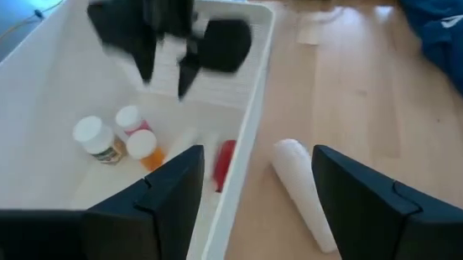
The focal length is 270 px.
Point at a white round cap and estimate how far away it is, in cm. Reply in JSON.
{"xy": [142, 143], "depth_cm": 42.1}
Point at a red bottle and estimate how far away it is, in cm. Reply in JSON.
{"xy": [227, 147], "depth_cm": 44.7}
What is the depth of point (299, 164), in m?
0.39
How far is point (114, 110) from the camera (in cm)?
52.1
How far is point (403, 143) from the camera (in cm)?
45.0
